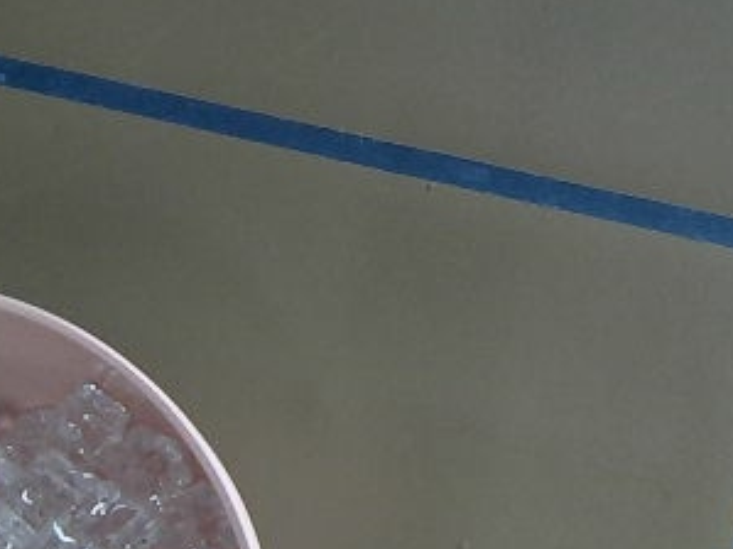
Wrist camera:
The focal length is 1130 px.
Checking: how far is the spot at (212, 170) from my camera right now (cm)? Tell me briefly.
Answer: The camera sees the spot at (212, 170) at a depth of 41.1 cm.
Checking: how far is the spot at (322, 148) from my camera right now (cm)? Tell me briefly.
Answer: The depth of the spot at (322, 148) is 40.7 cm.
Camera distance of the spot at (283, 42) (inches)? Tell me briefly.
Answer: The z-distance from the camera to the spot at (283, 42) is 16.3 in.
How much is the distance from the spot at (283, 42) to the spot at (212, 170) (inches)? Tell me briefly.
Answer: From the spot at (283, 42) to the spot at (212, 170) it is 2.0 in.
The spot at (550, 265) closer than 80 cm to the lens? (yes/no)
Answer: yes
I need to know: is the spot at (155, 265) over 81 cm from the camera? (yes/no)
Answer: no
